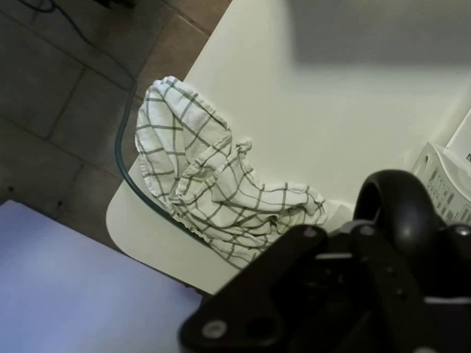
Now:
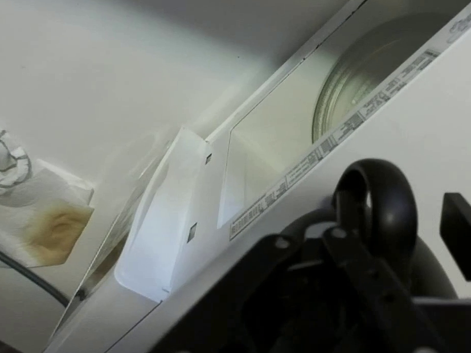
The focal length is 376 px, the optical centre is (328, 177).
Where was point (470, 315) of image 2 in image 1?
on the gripper
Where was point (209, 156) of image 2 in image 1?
[467, 157]
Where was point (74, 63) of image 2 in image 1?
[345, 121]
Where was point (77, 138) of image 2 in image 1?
[352, 176]
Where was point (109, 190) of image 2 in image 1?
hidden
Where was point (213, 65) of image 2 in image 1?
[440, 86]
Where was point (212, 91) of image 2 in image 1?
[442, 107]
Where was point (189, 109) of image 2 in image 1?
[426, 127]
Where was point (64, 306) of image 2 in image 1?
hidden
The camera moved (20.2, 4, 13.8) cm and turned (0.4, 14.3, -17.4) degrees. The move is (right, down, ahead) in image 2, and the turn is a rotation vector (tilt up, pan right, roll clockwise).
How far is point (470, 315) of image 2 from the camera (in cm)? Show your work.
Match in image 1: it moves with the camera, so can't triangulate
Depth by eye: about 9.2 cm
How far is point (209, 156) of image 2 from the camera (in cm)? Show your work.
Match in image 1: (467, 157)
Lens distortion: small
Corrected for the turn = (467, 157) rotated by (-0.4, -14.3, 17.4) degrees = (368, 187)
Disparity in x = 368 - 209 = 159 px
Pixels from centre = 368 - 328 = 40 px
Depth = (focal length * move right - pixels from centre * move ahead) / disparity = (376 * 20.2 - 40 * 13.8) / 159 = (7595.2 - 552) / 159 = 7043.2 / 159 = 44.3 cm
